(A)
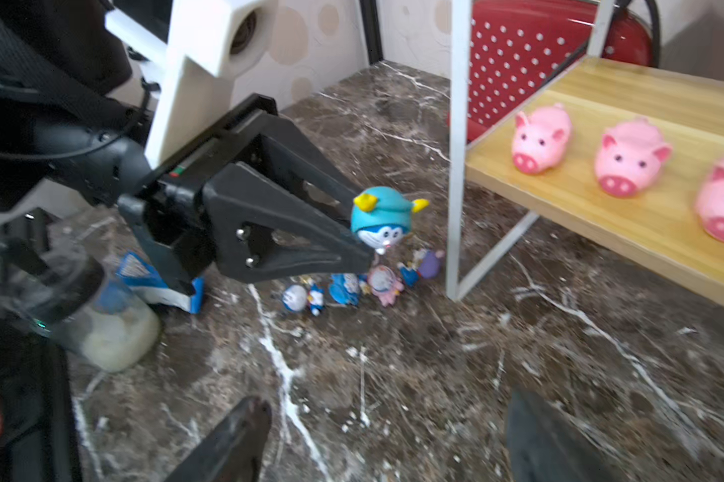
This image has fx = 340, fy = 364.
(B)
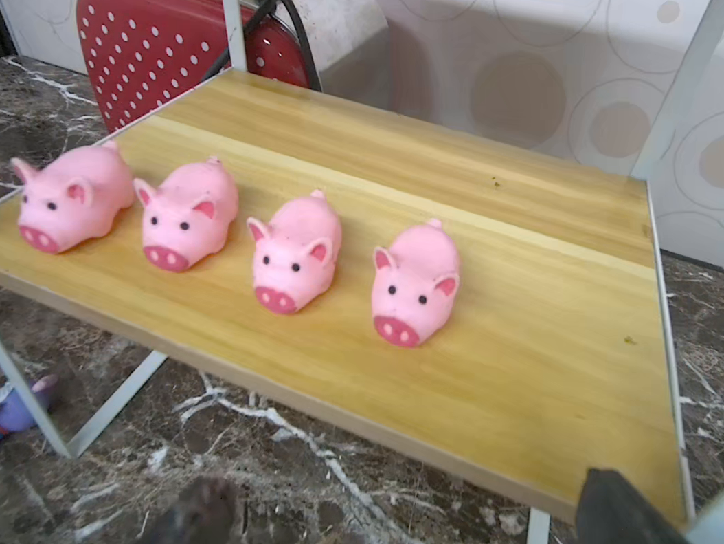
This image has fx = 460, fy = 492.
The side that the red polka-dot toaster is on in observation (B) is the left.
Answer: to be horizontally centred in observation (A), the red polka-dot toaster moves left.
